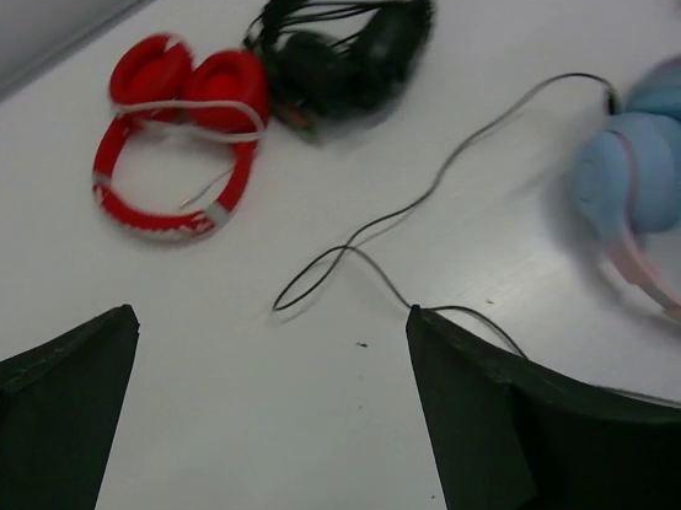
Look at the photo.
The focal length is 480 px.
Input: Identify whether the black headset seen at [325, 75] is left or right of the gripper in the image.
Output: right
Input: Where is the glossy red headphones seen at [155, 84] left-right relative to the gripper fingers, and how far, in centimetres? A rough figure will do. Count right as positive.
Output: -12
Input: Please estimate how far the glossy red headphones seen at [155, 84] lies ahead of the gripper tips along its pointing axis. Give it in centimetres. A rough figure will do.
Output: 33
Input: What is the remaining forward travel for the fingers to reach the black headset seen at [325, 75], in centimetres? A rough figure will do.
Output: 29
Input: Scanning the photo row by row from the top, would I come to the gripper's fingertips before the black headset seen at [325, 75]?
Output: no
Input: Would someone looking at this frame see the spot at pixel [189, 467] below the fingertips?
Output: yes
